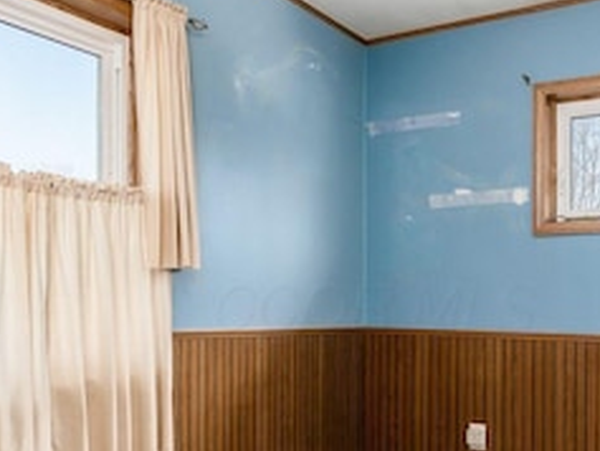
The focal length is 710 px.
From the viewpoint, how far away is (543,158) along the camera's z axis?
3654 millimetres

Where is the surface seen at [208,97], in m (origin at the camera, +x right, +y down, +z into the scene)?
(-0.39, -0.56, 3.36)

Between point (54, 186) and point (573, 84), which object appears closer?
point (54, 186)

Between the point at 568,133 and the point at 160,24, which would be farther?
the point at 568,133

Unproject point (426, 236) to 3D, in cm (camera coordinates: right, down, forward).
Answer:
(74, 8, 403)

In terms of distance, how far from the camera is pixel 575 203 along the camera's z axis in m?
3.61

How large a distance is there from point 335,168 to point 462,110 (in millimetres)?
778

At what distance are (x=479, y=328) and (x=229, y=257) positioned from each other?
4.67ft

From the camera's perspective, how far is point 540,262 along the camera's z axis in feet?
11.8

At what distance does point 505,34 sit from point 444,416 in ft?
6.93

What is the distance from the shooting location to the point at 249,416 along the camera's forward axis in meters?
3.40

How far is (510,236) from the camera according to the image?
12.2ft

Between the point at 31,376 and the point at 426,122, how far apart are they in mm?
2567

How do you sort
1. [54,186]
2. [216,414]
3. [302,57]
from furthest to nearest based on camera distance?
[302,57]
[216,414]
[54,186]

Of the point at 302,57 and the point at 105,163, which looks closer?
the point at 105,163

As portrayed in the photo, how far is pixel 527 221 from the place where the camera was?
144 inches

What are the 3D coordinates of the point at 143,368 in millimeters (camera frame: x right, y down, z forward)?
(-607, 578, 2842)

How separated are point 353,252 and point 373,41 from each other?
127 centimetres

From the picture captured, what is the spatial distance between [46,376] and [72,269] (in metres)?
0.39

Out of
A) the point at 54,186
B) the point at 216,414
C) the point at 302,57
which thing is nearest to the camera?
the point at 54,186

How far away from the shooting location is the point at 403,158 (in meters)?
4.18

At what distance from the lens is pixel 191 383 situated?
3133 mm

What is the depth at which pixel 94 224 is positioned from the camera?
9.03 ft
